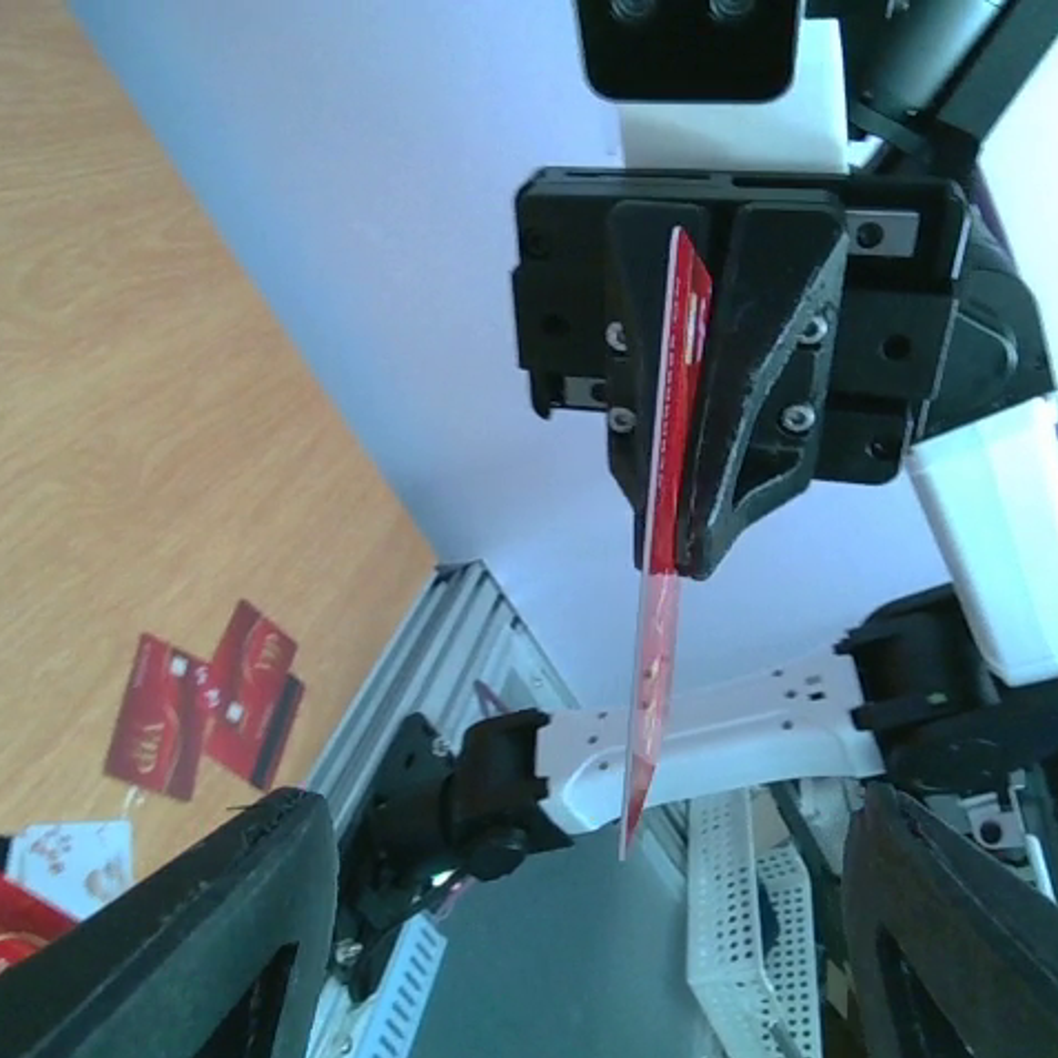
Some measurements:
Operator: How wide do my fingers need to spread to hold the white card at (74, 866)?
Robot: A gripper closing on the white card at (74, 866) needs an opening of about 40 millimeters.
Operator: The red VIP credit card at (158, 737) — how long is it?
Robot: The length of the red VIP credit card at (158, 737) is about 81 millimeters.
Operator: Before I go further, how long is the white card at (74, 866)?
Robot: Lengthwise, the white card at (74, 866) comes in at around 59 millimeters.
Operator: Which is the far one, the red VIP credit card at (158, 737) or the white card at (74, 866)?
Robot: Of the red VIP credit card at (158, 737) and the white card at (74, 866), the more distant from the viewpoint is the red VIP credit card.
